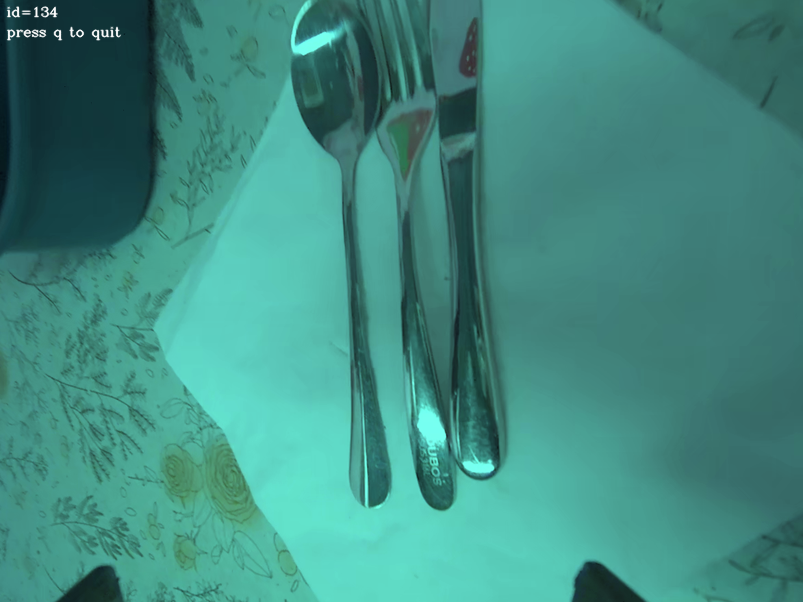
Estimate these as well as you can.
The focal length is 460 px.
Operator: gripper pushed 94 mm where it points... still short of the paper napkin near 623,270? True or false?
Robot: false
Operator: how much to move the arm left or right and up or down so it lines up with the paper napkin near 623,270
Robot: right: 74 mm, up: 46 mm
